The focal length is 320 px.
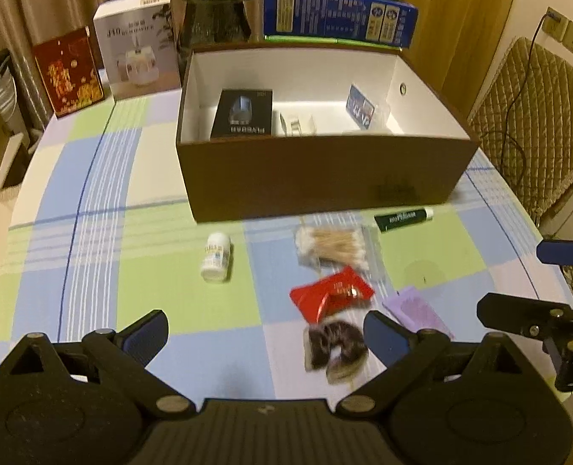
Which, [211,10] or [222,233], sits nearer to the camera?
[222,233]

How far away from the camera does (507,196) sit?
0.439m

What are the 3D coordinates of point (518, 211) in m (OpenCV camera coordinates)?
(0.389, -0.036, 0.422)

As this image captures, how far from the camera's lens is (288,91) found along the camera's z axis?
49.4cm

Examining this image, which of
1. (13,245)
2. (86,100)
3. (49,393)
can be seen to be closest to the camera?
(49,393)

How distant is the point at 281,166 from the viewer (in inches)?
12.07

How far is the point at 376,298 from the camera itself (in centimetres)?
32.2

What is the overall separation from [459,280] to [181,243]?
1.094 ft

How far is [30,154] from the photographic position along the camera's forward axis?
3.634ft

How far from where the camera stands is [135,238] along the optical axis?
343 millimetres

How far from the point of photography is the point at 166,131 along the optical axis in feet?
1.496

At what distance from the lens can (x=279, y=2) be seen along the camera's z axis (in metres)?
0.431

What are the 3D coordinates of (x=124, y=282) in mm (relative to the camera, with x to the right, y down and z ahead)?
(-176, 54, 308)

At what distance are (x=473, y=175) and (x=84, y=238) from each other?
1.928ft

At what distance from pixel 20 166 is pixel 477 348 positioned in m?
1.529

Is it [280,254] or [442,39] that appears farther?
[442,39]

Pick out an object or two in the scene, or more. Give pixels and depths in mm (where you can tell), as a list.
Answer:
- red packet [331,292]: 286 mm
- black carton [242,114]: 413 mm
- dark green tube [401,219]: 377 mm
- purple packet [416,313]: 301 mm
- brown open box [327,171]: 322 mm
- quilted chair [534,108]

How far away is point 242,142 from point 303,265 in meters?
0.146
